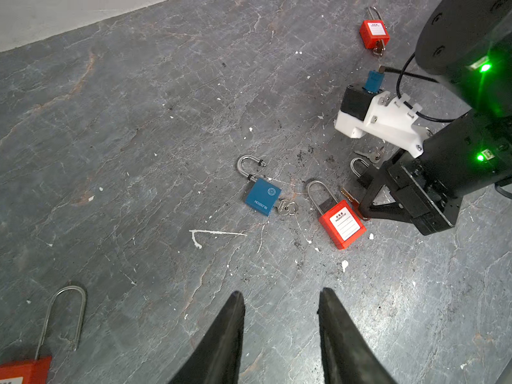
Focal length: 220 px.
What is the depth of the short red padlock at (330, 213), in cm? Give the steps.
Real size: about 4.2 cm
Edge pixels: (319, 221), (347, 202)
Size in the image = sqrt((347 - 319)^2 + (221 - 202)^2) = 34 px
Depth = focal length * real size / size in the image = 220 * 4.2 / 34 = 27.2 cm
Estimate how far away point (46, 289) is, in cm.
22.9
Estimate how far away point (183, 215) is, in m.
0.27
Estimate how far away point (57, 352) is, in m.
0.21
